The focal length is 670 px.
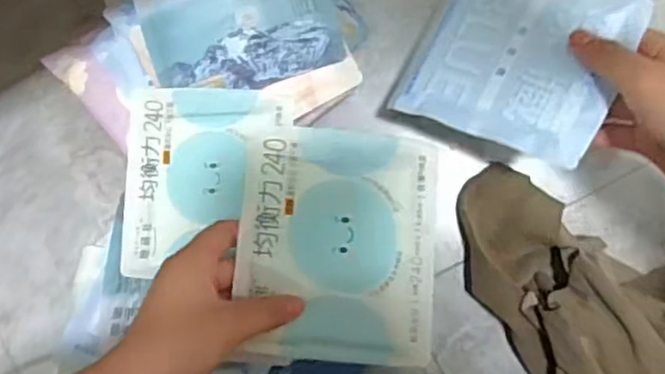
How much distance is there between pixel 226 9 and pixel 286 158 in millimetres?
133

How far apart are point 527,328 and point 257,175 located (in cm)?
21.7

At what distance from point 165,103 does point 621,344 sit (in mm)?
338

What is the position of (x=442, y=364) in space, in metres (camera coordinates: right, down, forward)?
(0.080, 0.131, 0.514)

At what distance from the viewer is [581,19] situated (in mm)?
411

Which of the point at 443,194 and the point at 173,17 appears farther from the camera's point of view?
the point at 443,194

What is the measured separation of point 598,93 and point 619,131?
35 mm

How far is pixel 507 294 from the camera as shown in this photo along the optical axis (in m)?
0.47

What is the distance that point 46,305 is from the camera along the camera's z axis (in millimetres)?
524

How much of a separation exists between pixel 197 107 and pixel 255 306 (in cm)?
16.6

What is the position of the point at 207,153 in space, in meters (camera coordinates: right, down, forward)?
(-0.086, -0.023, 0.457)

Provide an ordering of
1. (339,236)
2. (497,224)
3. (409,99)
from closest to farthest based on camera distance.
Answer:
(339,236)
(409,99)
(497,224)

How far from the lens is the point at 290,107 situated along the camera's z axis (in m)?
0.46

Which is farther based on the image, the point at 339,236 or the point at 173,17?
the point at 173,17

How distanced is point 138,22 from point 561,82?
0.28 m

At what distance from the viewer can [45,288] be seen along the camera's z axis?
0.52 metres

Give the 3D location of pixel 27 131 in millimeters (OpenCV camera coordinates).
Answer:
(-250, -45, 526)

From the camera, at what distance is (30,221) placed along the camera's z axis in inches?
20.66

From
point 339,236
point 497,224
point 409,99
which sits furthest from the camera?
point 497,224

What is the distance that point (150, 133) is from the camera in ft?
1.50

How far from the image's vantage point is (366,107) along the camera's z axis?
1.671 ft

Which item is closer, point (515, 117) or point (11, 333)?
point (515, 117)

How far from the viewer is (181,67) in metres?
0.46
